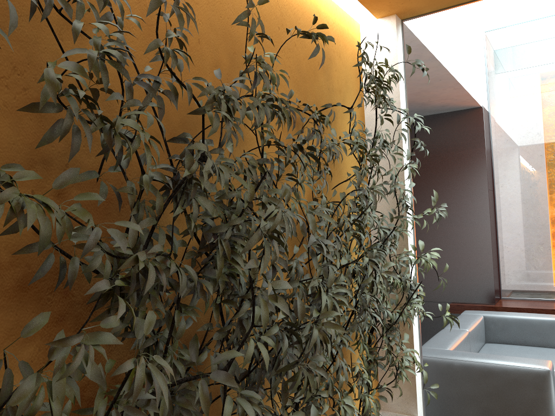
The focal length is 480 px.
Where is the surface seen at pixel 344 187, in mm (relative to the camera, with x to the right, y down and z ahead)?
(409, -123, 2914)

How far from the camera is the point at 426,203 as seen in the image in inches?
244

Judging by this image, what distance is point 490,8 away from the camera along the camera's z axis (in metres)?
5.39

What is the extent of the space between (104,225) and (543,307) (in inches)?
215

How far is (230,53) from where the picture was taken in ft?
6.62

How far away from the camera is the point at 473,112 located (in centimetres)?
589

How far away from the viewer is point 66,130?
3.27 ft

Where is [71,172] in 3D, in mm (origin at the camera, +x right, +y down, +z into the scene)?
(-450, -77, 1048)

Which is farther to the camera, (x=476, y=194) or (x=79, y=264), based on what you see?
(x=476, y=194)

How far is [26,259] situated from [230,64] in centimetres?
116

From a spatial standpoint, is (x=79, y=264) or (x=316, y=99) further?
(x=316, y=99)

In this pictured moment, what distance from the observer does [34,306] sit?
124 cm

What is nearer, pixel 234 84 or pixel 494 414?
pixel 234 84

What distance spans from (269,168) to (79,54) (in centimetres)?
88

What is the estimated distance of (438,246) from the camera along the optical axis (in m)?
6.10

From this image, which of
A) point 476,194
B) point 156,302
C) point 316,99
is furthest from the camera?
point 476,194

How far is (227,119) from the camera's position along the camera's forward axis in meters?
1.38

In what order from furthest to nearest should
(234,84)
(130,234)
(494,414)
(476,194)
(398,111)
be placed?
1. (476,194)
2. (494,414)
3. (398,111)
4. (234,84)
5. (130,234)

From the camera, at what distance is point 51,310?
128 cm

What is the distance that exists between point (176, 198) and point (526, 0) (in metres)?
5.31

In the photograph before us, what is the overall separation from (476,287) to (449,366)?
2.76 m

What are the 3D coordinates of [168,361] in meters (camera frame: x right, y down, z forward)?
(-0.29, 0.41, 1.28)

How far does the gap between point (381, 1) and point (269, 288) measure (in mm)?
2424
